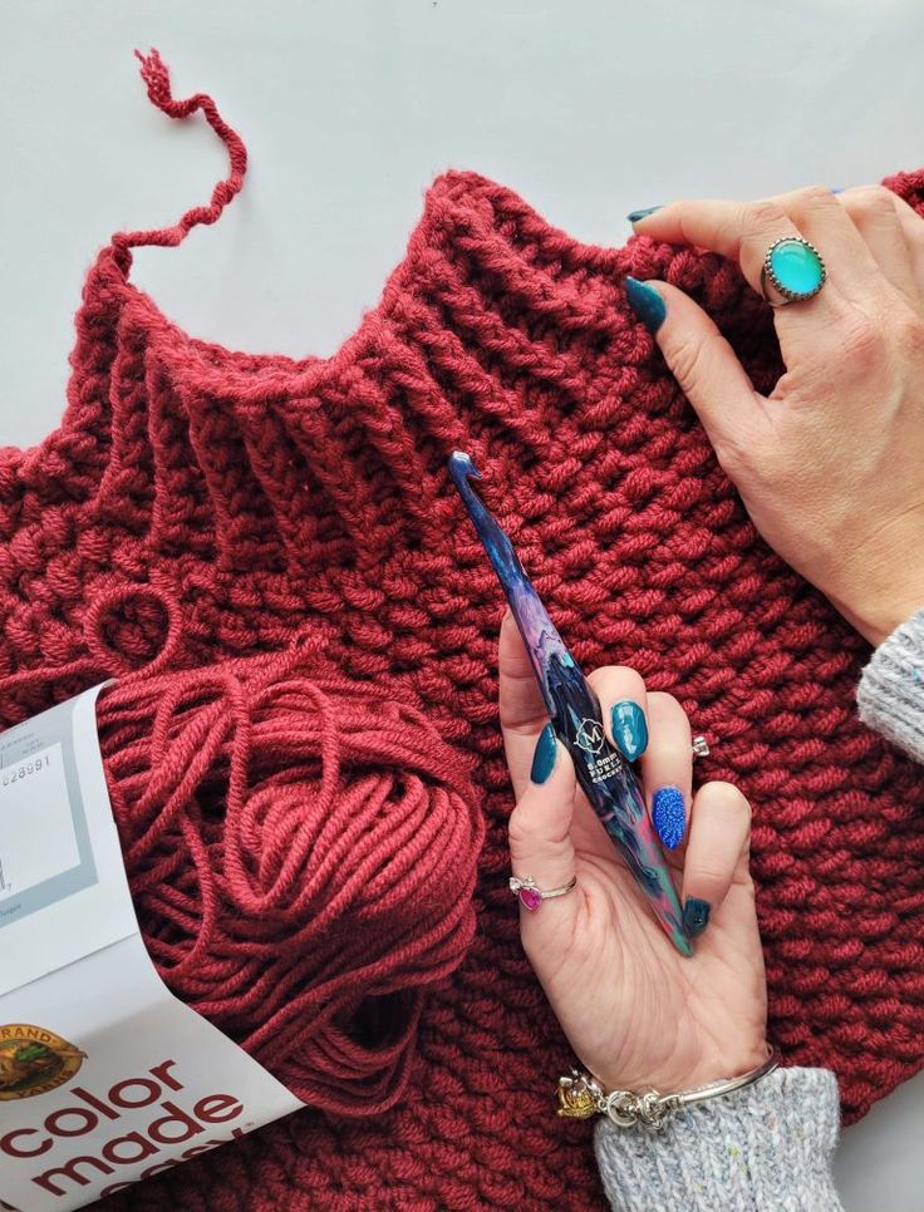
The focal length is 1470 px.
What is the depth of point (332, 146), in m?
0.53
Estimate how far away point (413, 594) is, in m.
0.48
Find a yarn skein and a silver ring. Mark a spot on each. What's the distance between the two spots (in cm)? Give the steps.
Yarn skein: at (296, 862), depth ≈ 41.3 cm
Silver ring: at (792, 271), depth ≈ 45.8 cm
Difference in the image plane ≈ 23.1 cm
Depth difference = 45.8 - 41.3 = 4.5 cm
Straight-line distance = √(difference in the image plane² + depth difference²) = √(23.1² + 4.5²) = 23.5 cm
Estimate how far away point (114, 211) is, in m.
0.53
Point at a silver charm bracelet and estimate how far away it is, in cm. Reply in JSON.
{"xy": [647, 1104], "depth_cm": 46.0}
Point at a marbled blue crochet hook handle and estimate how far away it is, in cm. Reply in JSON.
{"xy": [578, 718], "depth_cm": 43.8}
